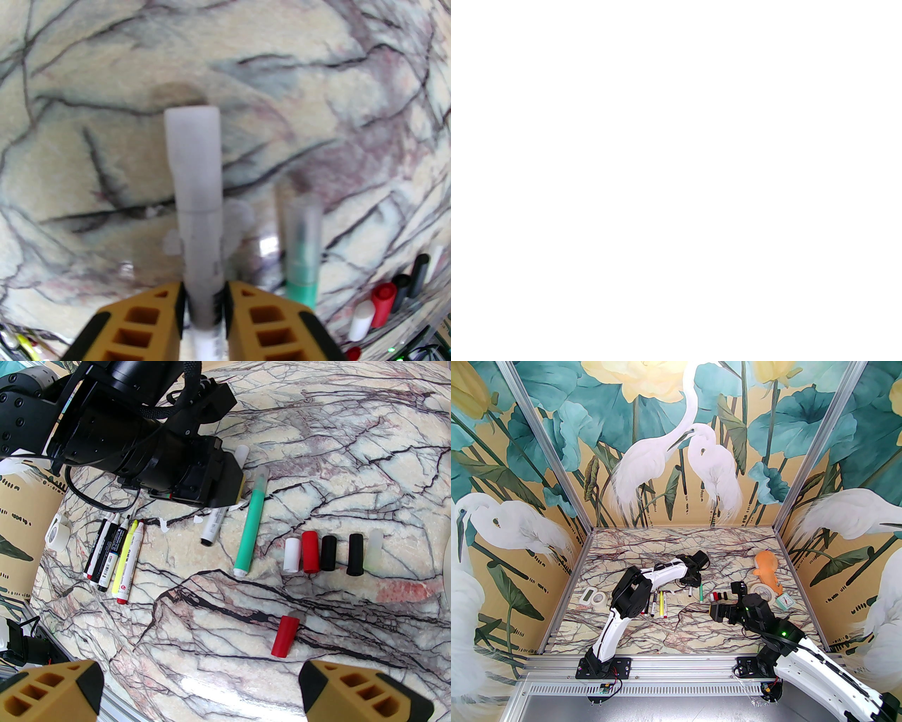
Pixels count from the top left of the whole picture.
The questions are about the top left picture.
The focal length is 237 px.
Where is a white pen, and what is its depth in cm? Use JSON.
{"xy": [199, 243], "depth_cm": 7.3}
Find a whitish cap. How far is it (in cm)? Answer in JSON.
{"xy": [194, 155], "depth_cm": 6.6}
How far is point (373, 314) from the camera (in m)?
0.094
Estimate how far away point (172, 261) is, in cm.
8.8
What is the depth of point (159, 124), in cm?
7.7
